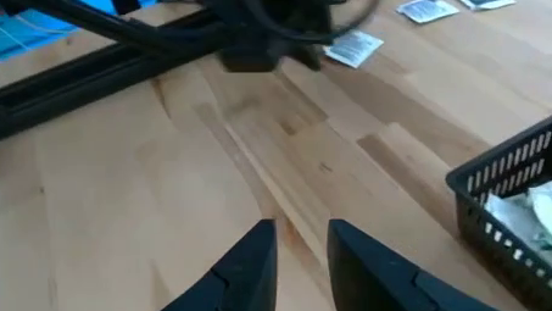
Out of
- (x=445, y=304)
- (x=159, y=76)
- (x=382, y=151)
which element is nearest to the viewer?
(x=445, y=304)

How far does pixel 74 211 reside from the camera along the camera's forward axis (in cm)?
33.4

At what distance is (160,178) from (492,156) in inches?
10.22

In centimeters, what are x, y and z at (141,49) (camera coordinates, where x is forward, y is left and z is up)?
(44.4, 15.1, 11.9)

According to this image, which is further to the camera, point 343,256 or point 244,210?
point 244,210

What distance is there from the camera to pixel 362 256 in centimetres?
7.9

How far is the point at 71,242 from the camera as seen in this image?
1.025 ft

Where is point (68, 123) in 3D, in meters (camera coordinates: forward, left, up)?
(0.419, 0.223, 0.034)

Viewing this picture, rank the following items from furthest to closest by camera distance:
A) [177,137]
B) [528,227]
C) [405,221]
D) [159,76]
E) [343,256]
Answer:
1. [159,76]
2. [177,137]
3. [405,221]
4. [528,227]
5. [343,256]

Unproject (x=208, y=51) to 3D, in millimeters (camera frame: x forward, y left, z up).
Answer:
(472, 80, 123)

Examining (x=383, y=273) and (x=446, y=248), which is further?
(x=446, y=248)

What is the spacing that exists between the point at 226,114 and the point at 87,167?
0.142 metres

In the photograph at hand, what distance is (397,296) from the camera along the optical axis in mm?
63

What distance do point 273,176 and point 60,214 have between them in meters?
0.187

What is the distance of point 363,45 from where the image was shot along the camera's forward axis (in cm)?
44.2

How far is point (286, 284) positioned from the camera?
0.265m

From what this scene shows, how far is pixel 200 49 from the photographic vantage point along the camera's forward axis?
18.36 inches

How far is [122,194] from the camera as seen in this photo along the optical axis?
1.115ft

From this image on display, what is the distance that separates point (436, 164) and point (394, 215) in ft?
0.203

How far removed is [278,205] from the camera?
31.1cm

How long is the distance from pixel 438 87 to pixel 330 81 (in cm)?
10.3

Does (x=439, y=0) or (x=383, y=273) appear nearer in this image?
(x=383, y=273)
